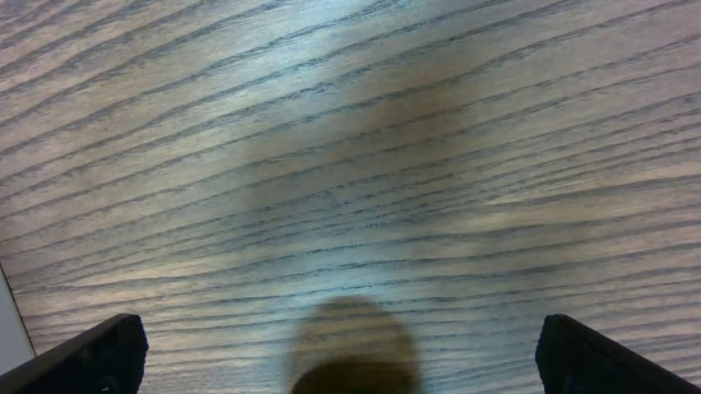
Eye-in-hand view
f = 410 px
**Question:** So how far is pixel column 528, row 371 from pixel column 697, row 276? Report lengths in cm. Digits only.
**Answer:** 7.2

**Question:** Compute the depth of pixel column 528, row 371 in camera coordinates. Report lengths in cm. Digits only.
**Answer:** 17.6

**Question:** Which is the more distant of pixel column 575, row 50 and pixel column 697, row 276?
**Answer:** pixel column 697, row 276

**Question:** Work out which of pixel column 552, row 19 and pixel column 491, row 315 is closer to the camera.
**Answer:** pixel column 552, row 19

